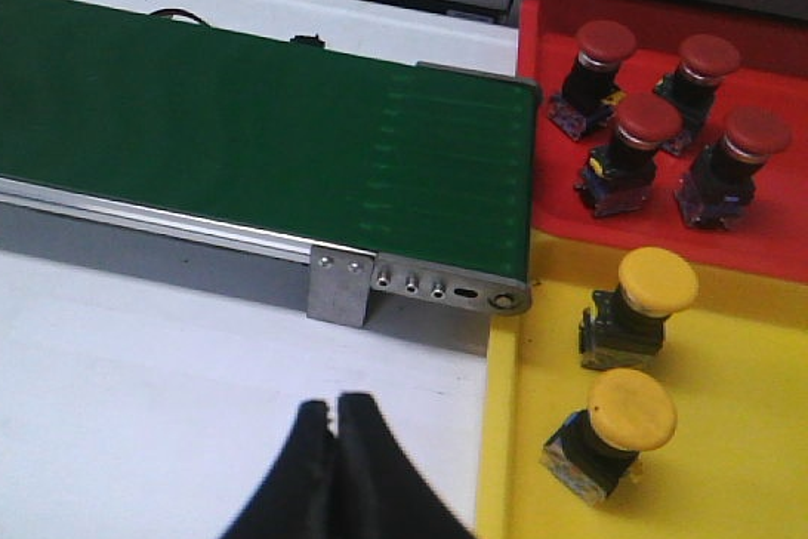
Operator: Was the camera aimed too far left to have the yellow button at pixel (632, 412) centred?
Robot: yes
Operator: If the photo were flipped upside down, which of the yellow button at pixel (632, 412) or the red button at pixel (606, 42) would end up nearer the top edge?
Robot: the yellow button
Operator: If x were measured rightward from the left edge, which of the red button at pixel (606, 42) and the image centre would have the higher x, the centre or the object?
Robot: the object
